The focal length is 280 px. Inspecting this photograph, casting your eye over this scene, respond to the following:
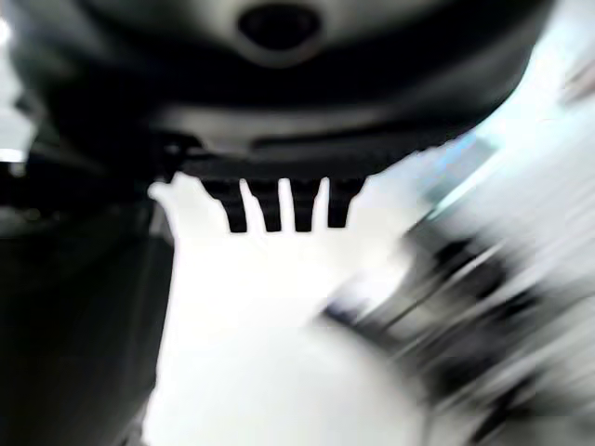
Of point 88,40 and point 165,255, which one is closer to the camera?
point 88,40

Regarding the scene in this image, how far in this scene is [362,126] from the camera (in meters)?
0.061

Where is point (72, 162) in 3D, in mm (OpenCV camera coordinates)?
(-50, -16, 62)

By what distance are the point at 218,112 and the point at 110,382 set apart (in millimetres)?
78

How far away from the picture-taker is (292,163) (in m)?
0.074

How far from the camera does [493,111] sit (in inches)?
2.47

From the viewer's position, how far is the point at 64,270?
0.061m

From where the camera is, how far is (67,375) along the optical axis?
67mm

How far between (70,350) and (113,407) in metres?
0.025

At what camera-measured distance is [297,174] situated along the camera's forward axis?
3.16 inches

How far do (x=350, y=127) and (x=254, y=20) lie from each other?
0.088ft

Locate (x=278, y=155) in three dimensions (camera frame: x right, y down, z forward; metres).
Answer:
(-0.005, -0.019, 0.070)

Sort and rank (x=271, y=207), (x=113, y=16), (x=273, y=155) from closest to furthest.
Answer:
1. (x=113, y=16)
2. (x=273, y=155)
3. (x=271, y=207)

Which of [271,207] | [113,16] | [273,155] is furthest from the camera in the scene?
[271,207]

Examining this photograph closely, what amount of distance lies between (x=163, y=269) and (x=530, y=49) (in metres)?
0.102

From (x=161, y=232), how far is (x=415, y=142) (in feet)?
0.234

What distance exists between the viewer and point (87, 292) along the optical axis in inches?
2.60

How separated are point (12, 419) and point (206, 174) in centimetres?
6.8

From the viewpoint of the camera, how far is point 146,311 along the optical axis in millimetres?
84

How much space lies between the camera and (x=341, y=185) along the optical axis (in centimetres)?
10.3

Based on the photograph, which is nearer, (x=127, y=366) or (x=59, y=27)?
(x=59, y=27)

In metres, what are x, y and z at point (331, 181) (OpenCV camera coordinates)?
(0.013, -0.019, 0.104)
